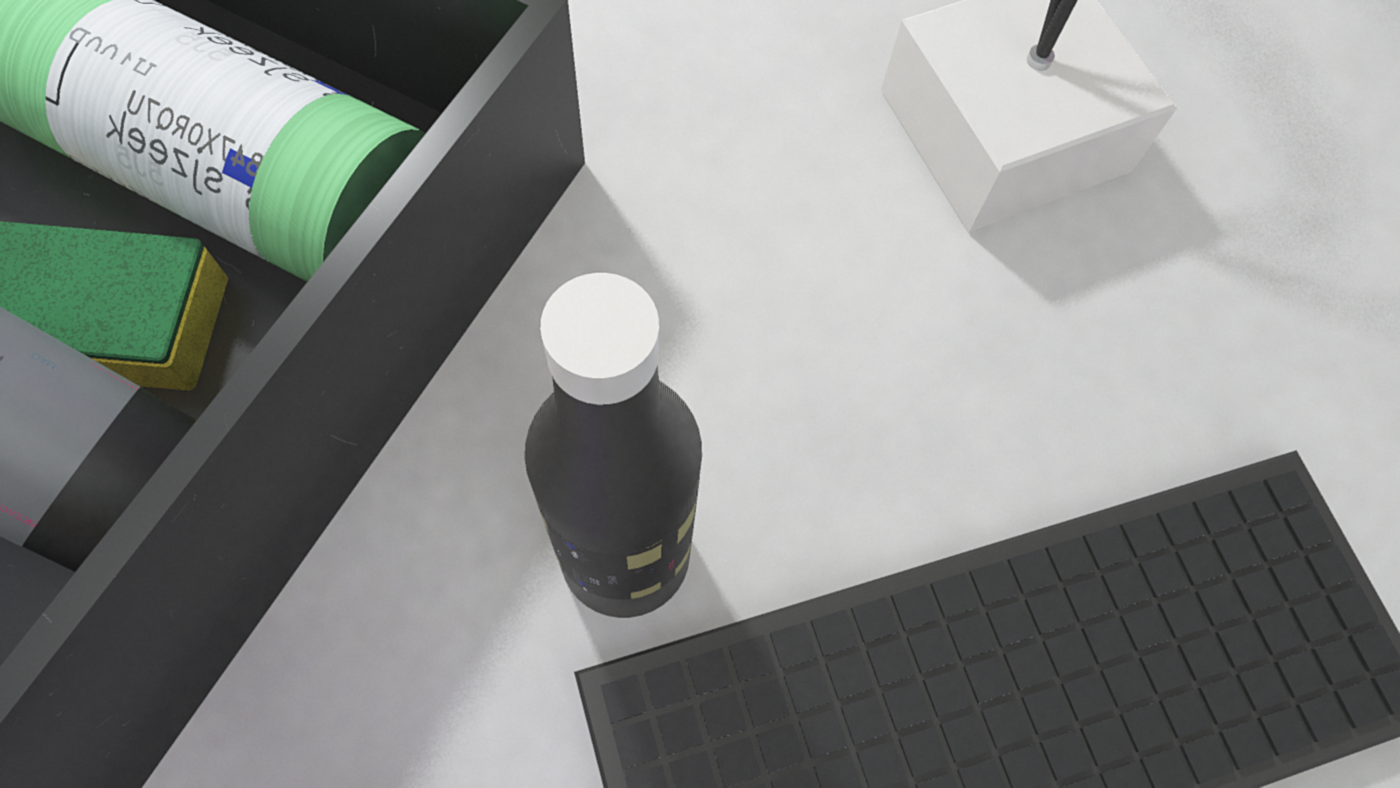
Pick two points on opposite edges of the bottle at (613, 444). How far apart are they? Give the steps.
True size ≈ 5.8 cm
Opposite edges: (527, 475), (694, 417)
Size in the image = √((694 − 527)² + (475 − 417)²) = 177 px
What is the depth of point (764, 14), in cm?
60.3
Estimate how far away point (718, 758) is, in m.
0.423
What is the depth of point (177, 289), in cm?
47.3
